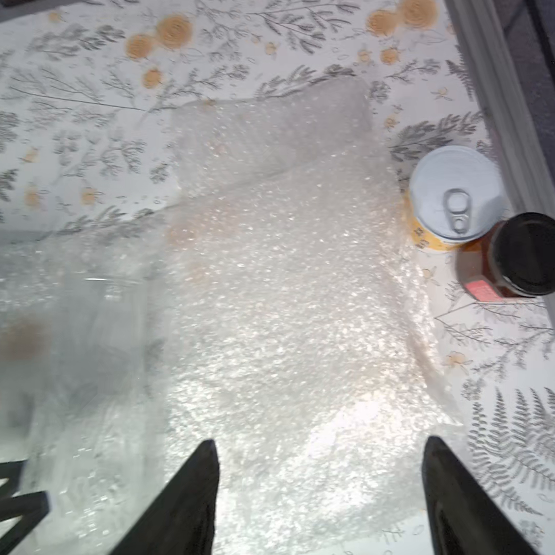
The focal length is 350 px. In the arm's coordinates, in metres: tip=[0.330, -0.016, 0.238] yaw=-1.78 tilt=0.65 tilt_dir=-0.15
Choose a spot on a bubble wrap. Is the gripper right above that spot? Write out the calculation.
Bubble wrap: at (299, 349)
Going straight down, the gripper lands at: (328, 372)
Gap right in the picture ≈ -0.025 m
Gap up in the picture ≈ 0.018 m
Picture right, in the arm's axes = (cos(yaw), sin(yaw)) = (cos(-1.78), sin(-1.78)) = (-0.208, -0.978)
Picture up, in the arm's axes = (-sin(yaw), cos(yaw)) = (0.978, -0.208)
Move = gap right × picture right + gap up × picture up = -0.025 × (-0.208, -0.978) + 0.018 × (0.978, -0.208) = (0.023, 0.021) m
Goal = tip + move = (0.330, -0.016) + (0.023, 0.021) = (0.353, 0.005) m
Length of the move = √(0.023² + 0.021²) = 0.031 m
Lined up (within 0.02 m)? 0.031 ≥ 0.02, so no
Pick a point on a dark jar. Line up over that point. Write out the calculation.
Dark jar: at (516, 263)
Going straight down, the gripper lands at: (328, 372)
Gap right in the picture ≈ 0.134 m
Gap up in the picture ≈ 0.077 m
Picture right, in the arm's axes = (cos(yaw), sin(yaw)) = (cos(-1.78), sin(-1.78)) = (-0.208, -0.978)
Picture up, in the arm's axes = (-sin(yaw), cos(yaw)) = (0.978, -0.208)
Move = gap right × picture right + gap up × picture up = 0.134 × (-0.208, -0.978) + 0.077 × (0.978, -0.208) = (0.047, -0.147) m
Goal = tip + move = (0.330, -0.016) + (0.047, -0.147) = (0.377, -0.163) m
Length of the move = √(0.047² + (-0.147)²) = 0.154 m
Lined up before the move (within 0.02 m)? 0.154 ≥ 0.02, so no
